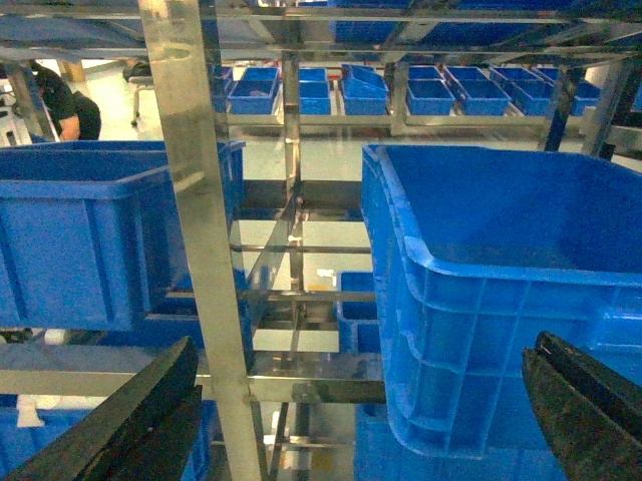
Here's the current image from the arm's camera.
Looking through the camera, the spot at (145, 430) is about eight centimetres away.
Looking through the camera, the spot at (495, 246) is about sixty-eight centimetres away.
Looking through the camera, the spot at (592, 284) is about twenty-three centimetres away.
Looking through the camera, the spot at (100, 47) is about seventy-five centimetres away.
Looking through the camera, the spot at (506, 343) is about twenty-six centimetres away.
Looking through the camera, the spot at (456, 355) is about twenty-seven centimetres away.
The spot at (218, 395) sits forty-two centimetres from the camera.
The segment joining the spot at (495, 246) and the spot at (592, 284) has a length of forty-six centimetres.
